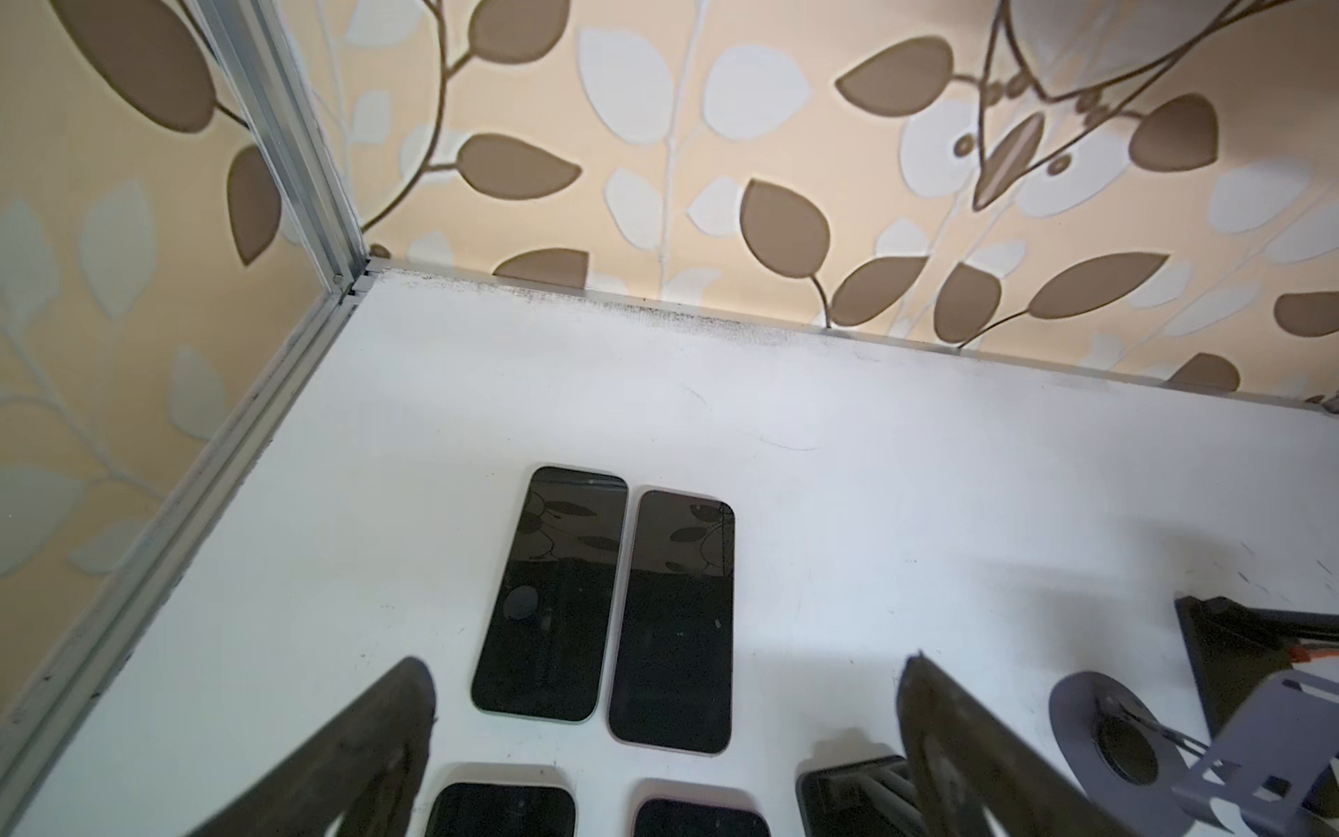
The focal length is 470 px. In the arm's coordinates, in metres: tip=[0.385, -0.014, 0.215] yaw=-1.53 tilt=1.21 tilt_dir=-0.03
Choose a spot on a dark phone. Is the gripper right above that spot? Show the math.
Dark phone: pixel (471, 809)
Where the gripper would land: (601, 794)
Error right in the image ≈ -0.062 m
Error up in the image ≈ -0.006 m
Image right, in the arm's axes = (cos(yaw), sin(yaw)) = (cos(-1.53), sin(-1.53)) = (0.041, -0.999)
Image up, in the arm's axes = (-sin(yaw), cos(yaw)) = (0.999, 0.041)
Move = error right * image right + error up * image up = -0.062 * (0.041, -0.999) + (-0.006) * (0.999, 0.041) = (-0.009, 0.062) m
Goal = tip + move = (0.385, -0.014) + (-0.009, 0.062) = (0.376, 0.048) m
Distance to move = sqrt((-0.009)^2 + 0.062^2) = 0.063 m
Lined up (within 0.02 m)? 0.063 >= 0.02, so no
